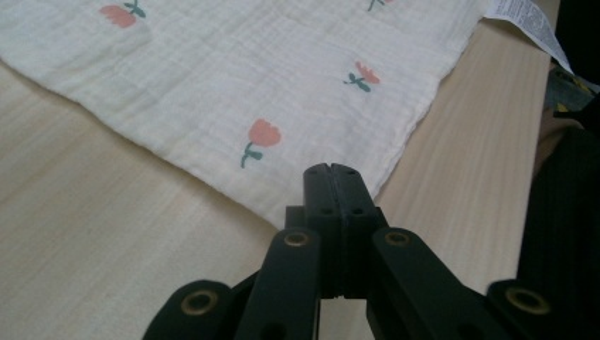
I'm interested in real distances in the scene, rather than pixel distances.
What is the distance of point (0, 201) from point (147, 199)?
0.049 meters

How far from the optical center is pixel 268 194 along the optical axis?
5.22 inches

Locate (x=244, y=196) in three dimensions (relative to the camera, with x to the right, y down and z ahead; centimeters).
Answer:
(-2.4, 1.1, 13.0)

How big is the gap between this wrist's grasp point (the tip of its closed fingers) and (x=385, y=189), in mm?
46

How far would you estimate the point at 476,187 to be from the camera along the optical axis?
161 millimetres

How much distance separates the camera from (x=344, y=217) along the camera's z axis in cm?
7.9

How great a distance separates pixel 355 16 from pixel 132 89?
14.5cm

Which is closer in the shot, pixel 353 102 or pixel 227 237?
pixel 227 237

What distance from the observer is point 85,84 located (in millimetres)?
137

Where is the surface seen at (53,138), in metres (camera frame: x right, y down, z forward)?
(-0.100, -0.013, 0.123)

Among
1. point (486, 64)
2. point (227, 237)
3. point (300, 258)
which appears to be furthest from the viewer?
point (486, 64)

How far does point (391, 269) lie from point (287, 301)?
0.022 meters

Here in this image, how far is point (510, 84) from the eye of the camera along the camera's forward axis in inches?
8.16

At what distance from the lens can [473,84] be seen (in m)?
0.198

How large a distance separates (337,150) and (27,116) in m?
0.133

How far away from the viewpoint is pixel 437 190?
154 mm

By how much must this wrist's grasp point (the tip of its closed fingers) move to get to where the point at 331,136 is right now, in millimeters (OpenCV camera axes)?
(6, -24, 40)

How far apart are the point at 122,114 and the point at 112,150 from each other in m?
0.019

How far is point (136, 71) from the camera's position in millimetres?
146

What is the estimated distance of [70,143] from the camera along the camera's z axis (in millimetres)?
124

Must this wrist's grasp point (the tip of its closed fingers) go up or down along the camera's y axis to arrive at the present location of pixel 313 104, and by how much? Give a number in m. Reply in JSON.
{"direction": "up", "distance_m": 0.042}

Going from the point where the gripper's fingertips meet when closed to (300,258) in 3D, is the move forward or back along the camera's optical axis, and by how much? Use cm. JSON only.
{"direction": "back", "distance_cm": 4.8}

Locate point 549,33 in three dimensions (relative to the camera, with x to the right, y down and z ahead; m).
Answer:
(0.206, -0.113, 0.251)

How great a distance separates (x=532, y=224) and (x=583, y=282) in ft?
0.152

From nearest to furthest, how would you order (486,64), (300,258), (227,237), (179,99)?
(300,258), (227,237), (179,99), (486,64)

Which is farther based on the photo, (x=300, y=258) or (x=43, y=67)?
(x=43, y=67)

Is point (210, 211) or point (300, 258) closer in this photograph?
point (300, 258)
